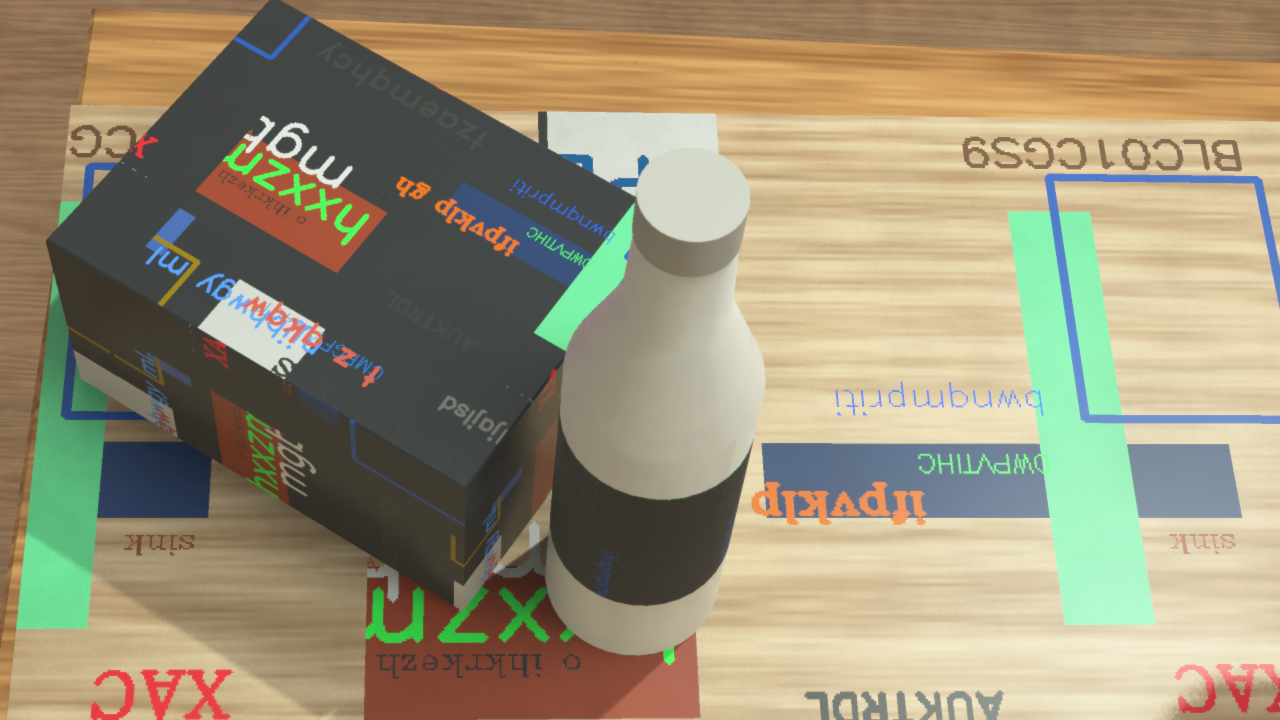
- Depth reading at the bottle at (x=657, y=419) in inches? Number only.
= 26.7
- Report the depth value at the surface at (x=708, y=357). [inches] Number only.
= 26.3
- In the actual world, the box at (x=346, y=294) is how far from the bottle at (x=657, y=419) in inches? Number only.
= 5.4
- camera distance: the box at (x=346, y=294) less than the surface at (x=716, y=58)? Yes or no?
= Yes
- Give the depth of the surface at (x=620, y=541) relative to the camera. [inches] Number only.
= 29.0
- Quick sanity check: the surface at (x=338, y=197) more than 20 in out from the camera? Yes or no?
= Yes
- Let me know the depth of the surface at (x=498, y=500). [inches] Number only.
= 30.6
